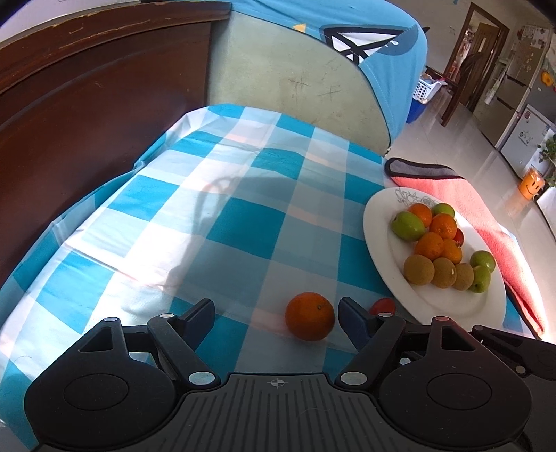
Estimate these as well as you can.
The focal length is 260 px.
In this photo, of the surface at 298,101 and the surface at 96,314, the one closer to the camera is the surface at 96,314.
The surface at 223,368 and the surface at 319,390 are 4.4 inches apart.
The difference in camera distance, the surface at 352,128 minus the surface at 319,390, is 12.1 inches.
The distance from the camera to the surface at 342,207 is 10.7 inches.
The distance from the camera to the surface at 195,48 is 10.4 inches.
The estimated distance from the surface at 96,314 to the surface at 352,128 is 15.6 inches.
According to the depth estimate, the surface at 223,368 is 5.8 inches from the camera.
